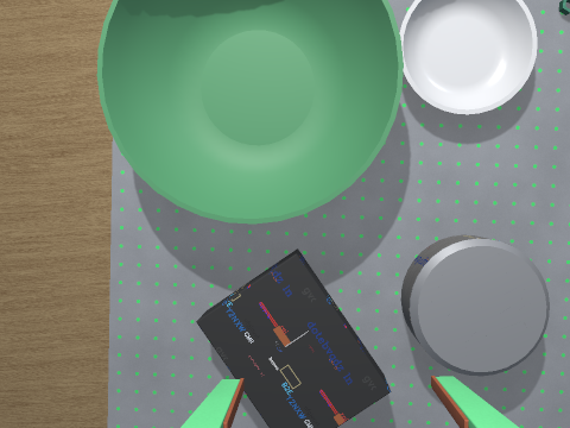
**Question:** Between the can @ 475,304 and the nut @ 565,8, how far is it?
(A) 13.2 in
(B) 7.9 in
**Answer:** B

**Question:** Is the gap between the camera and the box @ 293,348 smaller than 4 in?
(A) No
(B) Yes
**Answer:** A

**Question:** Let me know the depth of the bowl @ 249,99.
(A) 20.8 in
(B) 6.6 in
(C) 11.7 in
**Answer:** C

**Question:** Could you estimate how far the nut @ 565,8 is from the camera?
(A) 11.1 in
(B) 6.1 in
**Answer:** A

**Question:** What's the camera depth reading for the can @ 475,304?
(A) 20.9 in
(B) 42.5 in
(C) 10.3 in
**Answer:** C

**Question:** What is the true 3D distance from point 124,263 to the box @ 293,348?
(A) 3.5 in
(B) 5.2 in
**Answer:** B

